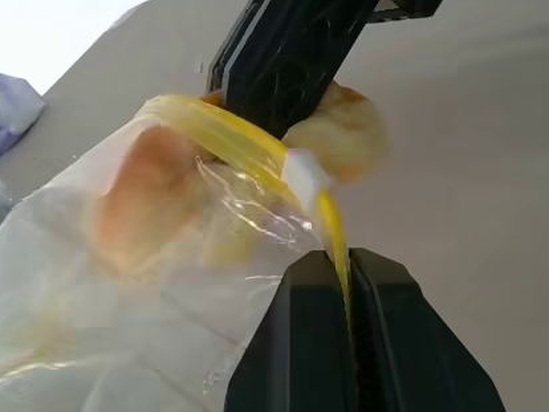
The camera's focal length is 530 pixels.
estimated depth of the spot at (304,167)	10.0cm.
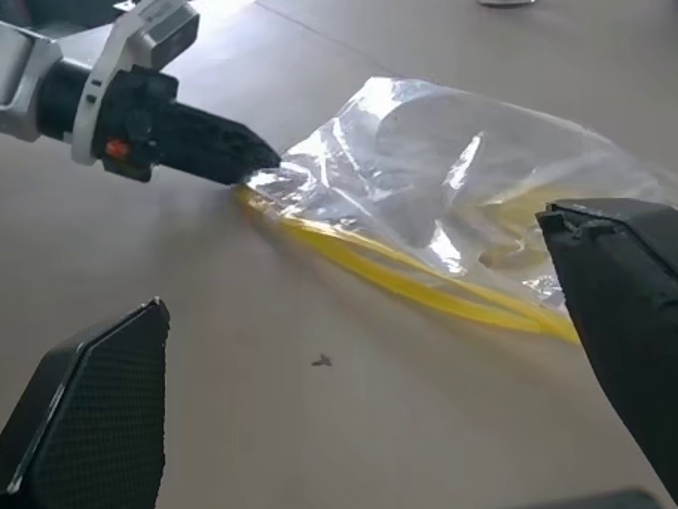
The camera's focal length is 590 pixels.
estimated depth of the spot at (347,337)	27.6cm.
